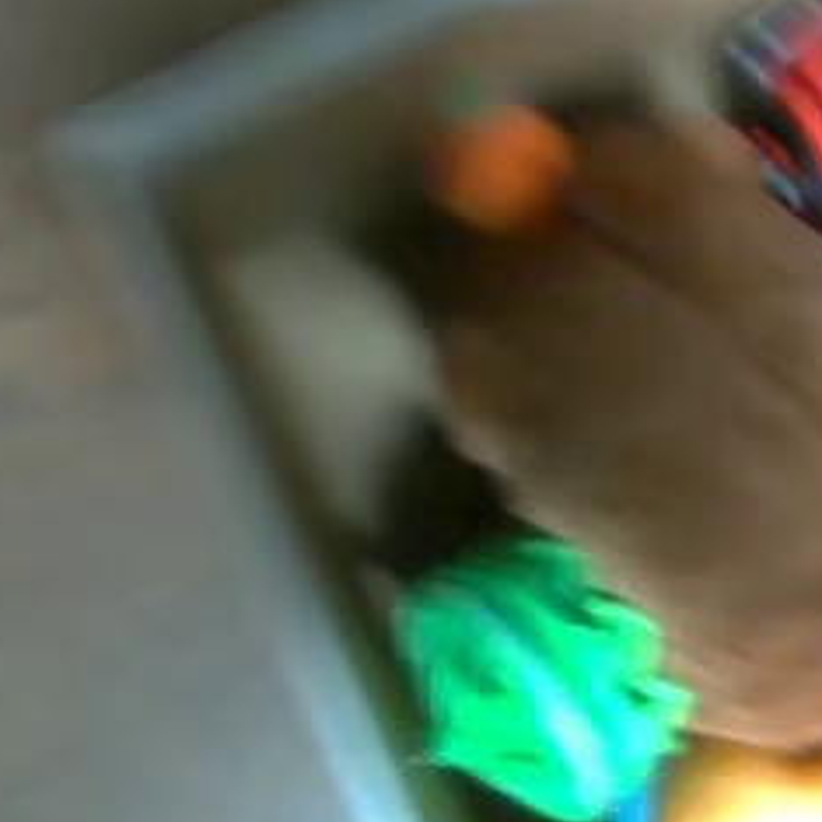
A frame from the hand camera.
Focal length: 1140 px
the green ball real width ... 0.05 m
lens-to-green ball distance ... 0.19 m
